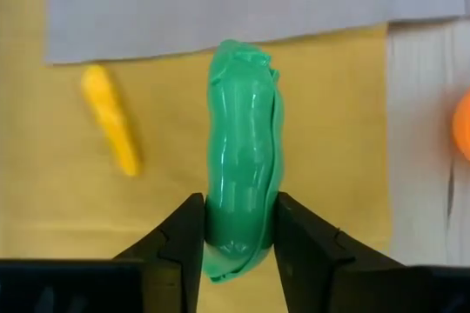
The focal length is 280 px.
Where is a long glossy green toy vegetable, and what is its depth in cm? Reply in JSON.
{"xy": [245, 162], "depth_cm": 9.0}
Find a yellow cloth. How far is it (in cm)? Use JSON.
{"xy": [33, 196], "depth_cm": 16.8}
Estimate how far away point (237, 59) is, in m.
0.096
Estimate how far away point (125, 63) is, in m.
0.164
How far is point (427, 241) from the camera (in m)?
0.136
